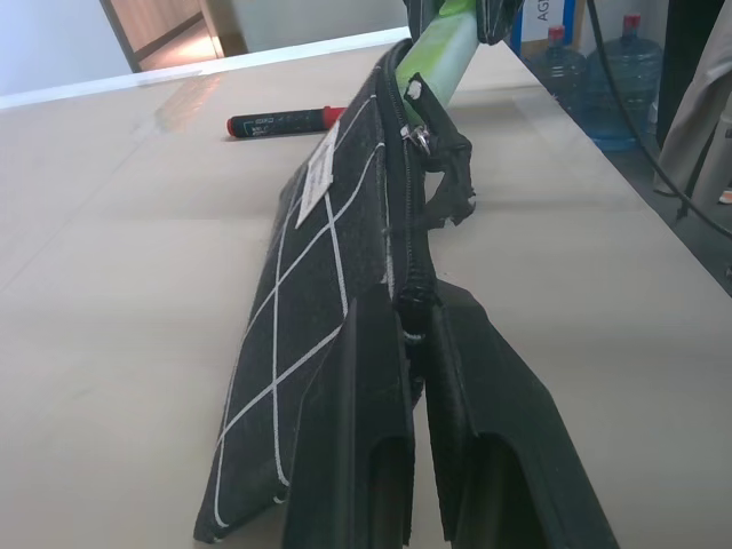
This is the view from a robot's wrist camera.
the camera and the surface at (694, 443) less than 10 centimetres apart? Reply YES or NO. NO
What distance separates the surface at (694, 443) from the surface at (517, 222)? It's about 0.148 metres.
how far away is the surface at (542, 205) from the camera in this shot It's about 0.278 metres away.
